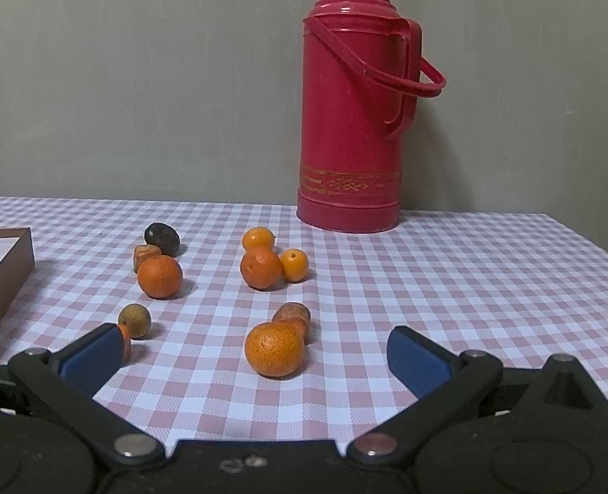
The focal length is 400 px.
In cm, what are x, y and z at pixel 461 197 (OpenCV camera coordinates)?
(27.2, -8.2, 66.4)

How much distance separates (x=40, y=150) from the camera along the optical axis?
0.631 meters

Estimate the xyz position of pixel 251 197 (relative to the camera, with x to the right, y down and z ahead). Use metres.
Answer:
(-0.085, -0.081, 0.665)

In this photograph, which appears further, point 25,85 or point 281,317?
point 25,85

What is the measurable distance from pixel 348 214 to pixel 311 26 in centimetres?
24.6

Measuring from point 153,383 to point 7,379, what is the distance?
17.8 cm

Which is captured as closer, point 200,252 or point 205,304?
point 205,304

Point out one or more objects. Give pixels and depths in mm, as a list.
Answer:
- pink-checked table [457, 298]: 370 mm
- red thermos [351, 106]: 479 mm

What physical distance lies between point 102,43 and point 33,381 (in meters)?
0.687

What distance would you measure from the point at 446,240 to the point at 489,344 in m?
0.243

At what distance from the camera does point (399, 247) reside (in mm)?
491

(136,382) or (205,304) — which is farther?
(205,304)

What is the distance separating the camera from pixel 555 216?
26.58 inches

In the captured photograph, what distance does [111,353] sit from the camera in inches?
4.49

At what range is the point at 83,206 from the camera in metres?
0.584

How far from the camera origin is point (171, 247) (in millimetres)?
421

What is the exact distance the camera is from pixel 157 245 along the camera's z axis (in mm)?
413

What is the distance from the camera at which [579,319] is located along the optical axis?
32.5 centimetres
